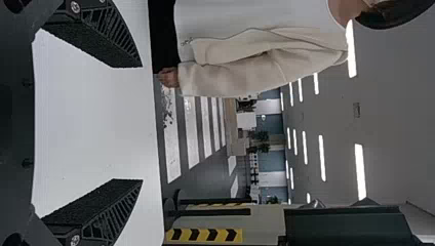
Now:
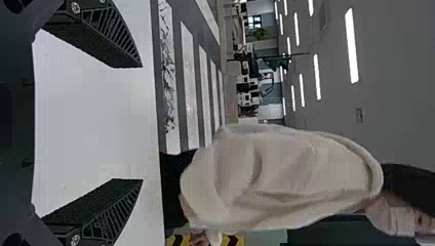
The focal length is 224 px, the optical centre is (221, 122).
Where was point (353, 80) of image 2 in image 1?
[351, 75]
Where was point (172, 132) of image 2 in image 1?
[171, 127]
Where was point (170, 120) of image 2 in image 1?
[168, 115]
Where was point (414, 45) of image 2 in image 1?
[413, 40]
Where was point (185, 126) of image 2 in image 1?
[183, 121]
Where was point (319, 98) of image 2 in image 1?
[317, 94]
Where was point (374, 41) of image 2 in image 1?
[373, 36]
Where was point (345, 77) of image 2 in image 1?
[343, 72]
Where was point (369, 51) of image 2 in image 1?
[368, 46]
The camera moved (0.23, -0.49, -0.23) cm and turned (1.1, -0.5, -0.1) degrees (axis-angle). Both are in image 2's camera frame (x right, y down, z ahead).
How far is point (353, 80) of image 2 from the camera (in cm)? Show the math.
Same point in image 1: (351, 75)
Lens distortion: small
With the camera's turn undone = (351, 75) rotated by (-1.1, 0.5, 0.1) degrees = (353, 79)
Shift in y = 79 - 80 = -1 px, too small to triangulate
Estimated depth ≈ 382.3 cm
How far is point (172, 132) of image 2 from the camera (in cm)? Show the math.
Same point in image 1: (171, 127)
Lens distortion: small
With the camera's turn undone = (171, 127) rotated by (-1.1, 0.5, 0.1) degrees = (173, 131)
Shift in x = 173 - 172 = 1 px, too small to triangulate
Estimated depth ≈ 267.4 cm
